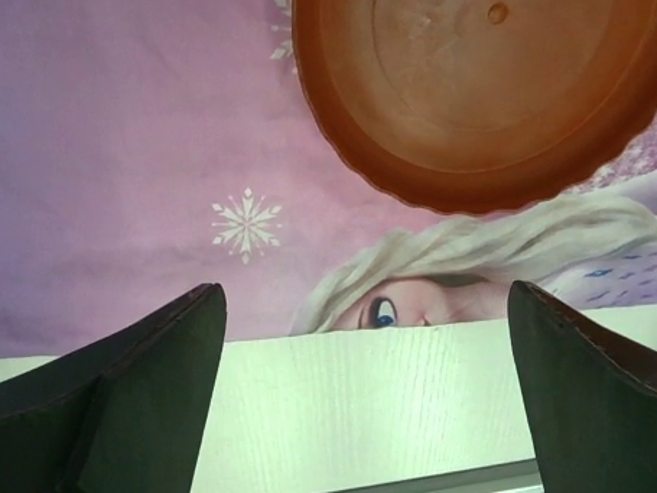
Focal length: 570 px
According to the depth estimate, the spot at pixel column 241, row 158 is twenty-five centimetres from the camera.
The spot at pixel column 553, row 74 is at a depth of twenty-four centimetres.
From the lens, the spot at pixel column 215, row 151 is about twenty-four centimetres away.
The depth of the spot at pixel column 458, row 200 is twenty-six centimetres.
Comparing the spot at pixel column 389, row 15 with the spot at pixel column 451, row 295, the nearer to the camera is the spot at pixel column 389, row 15.
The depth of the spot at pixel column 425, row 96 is twenty-four centimetres.
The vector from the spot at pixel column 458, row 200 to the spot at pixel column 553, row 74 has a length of seven centimetres.
